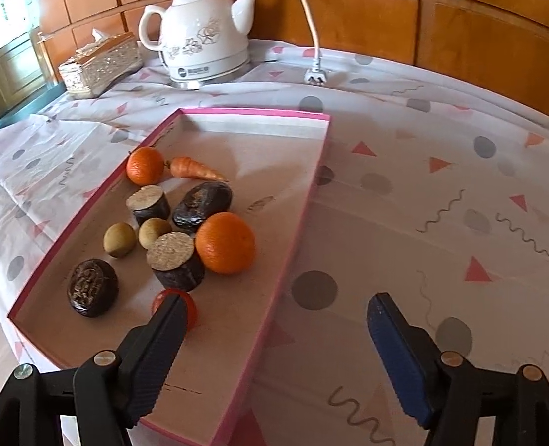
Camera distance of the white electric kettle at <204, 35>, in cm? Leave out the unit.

40.0

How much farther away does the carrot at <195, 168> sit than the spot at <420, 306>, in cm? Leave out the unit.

9.0

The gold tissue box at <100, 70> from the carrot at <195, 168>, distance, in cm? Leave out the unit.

47.2

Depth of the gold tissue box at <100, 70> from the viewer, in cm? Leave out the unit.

51.9

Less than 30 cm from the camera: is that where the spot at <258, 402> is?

yes

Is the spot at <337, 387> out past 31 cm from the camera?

no

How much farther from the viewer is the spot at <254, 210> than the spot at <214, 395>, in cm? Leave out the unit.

9.7

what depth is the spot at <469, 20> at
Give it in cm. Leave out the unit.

30.9

